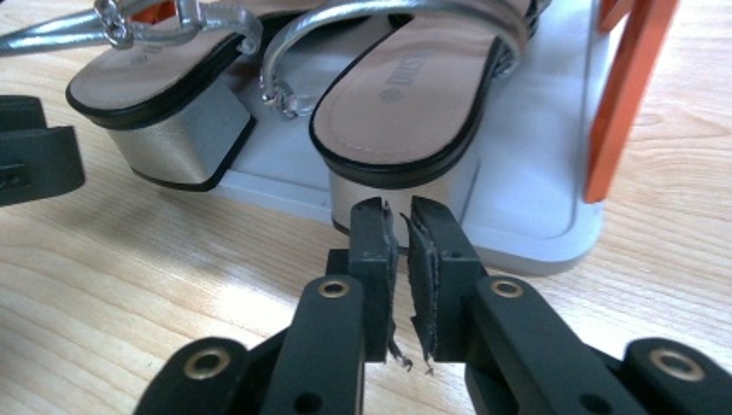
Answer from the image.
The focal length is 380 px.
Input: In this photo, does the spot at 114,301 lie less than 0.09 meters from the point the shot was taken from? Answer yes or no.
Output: no
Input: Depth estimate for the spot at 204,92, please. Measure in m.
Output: 0.16
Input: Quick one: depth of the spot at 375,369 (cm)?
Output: 14
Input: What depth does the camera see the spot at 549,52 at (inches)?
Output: 8
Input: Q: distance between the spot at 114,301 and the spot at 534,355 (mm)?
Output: 181
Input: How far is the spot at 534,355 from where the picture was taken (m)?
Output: 0.05
